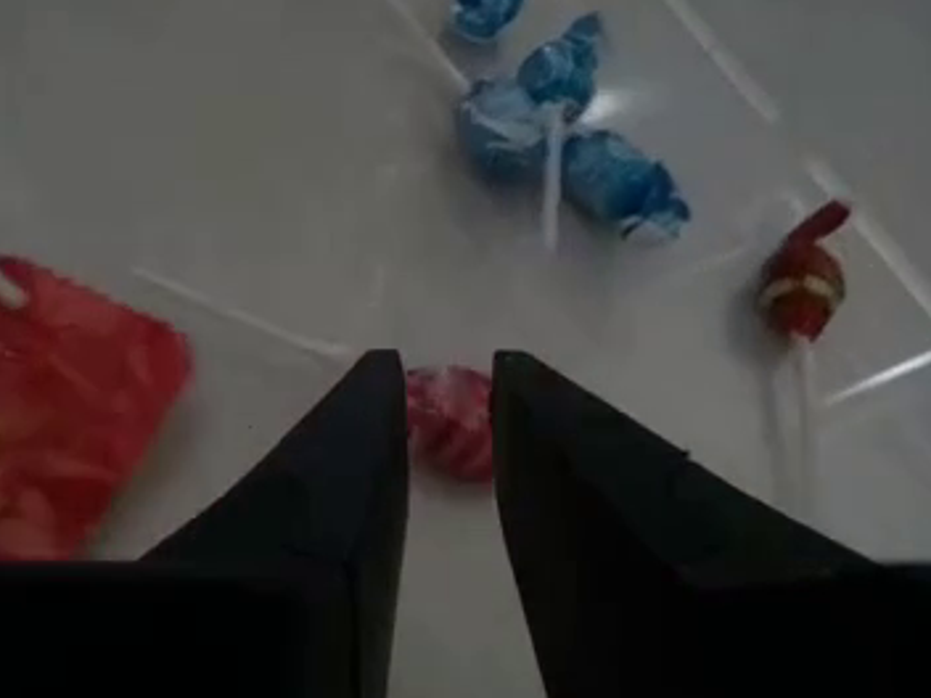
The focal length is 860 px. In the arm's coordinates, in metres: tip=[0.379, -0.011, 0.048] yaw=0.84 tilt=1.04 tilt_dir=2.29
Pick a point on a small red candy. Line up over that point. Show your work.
Small red candy: at (448, 416)
Where the gripper would land: (366, 537)
Offset right in the picture ≈ 0.012 m
Offset up in the picture ≈ 0.018 m
Picture right, in the arm's axes = (cos(yaw), sin(yaw)) = (cos(0.84), sin(0.84)) = (0.667, 0.745)
Picture up, in the arm's axes = (-sin(yaw), cos(yaw)) = (-0.745, 0.667)
Move = offset right × picture right + offset up × picture up = 0.012 × (0.667, 0.745) + 0.018 × (-0.745, 0.667) = (-0.005, 0.021) m
New position = tip + move = (0.379, -0.011) + (-0.005, 0.021) = (0.374, 0.010) m
Length of the move = √((-0.005)² + 0.021²) = 0.022 m
Lined up before moving (within 0.02 m)? 0.022 ≥ 0.02, so no
